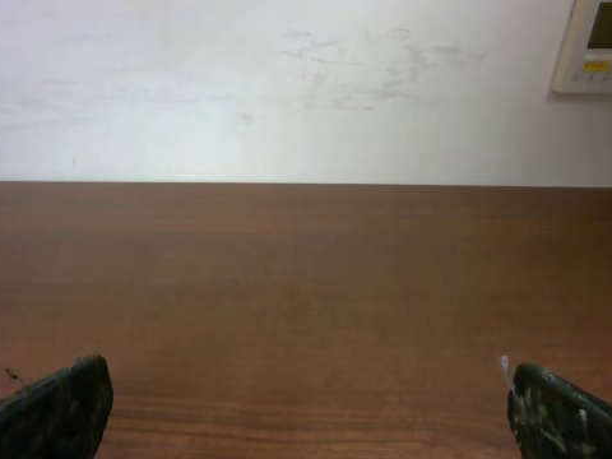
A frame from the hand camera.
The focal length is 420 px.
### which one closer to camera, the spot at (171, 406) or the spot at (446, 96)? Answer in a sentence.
The spot at (171, 406) is nearer.

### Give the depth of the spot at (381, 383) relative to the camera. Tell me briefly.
Maybe 30.6 cm.

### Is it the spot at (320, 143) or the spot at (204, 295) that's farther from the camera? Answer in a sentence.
The spot at (320, 143) is deeper.

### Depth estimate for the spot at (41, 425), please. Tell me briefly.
Maybe 7.2 cm.

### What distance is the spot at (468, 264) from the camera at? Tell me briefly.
44.1 cm from the camera.

